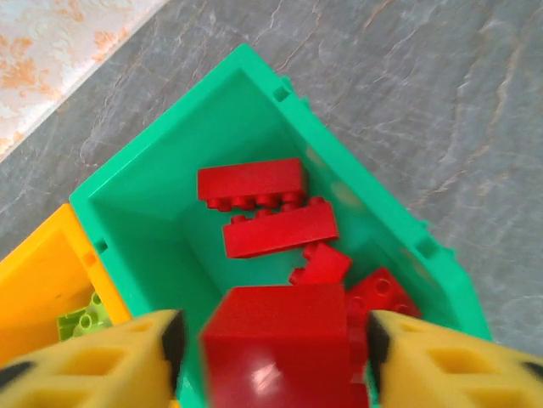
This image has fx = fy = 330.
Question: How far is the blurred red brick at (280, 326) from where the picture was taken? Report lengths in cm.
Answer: 8.7 cm.

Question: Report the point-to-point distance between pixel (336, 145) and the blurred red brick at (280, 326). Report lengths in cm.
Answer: 8.0 cm.

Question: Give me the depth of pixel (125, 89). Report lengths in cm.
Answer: 27.5 cm.

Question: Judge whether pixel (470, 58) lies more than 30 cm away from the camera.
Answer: Nope.

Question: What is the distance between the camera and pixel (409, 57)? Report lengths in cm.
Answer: 21.8 cm.

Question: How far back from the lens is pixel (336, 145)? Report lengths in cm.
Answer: 13.9 cm.

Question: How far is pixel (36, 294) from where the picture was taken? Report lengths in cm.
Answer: 20.4 cm.

